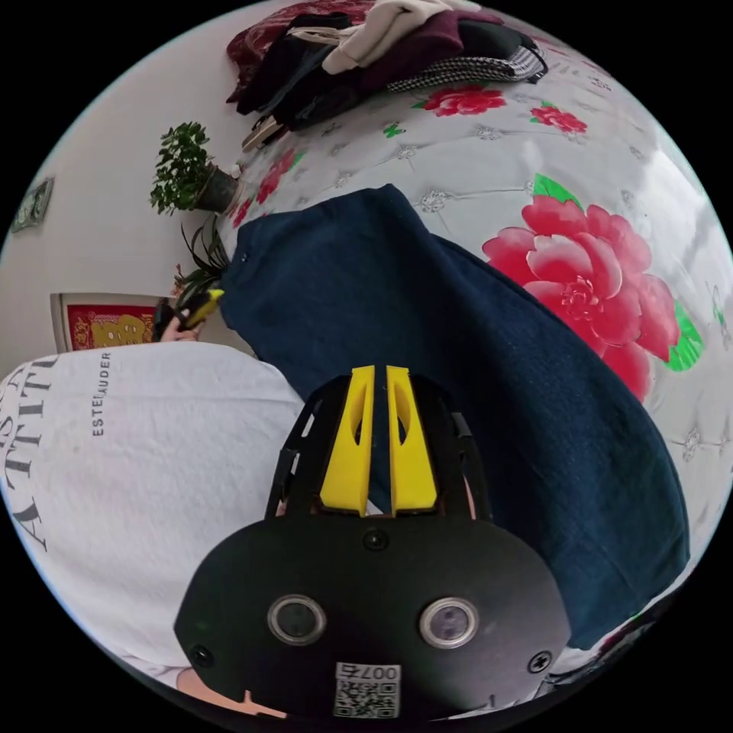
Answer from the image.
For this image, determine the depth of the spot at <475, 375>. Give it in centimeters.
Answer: 16.6 centimeters.
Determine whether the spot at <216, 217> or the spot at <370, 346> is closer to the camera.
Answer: The spot at <370, 346>.
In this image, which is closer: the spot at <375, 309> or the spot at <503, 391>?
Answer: The spot at <503, 391>.
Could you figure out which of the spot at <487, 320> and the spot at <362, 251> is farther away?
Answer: The spot at <362, 251>.
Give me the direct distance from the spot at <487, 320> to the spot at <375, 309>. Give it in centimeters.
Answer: 11.2 centimeters.
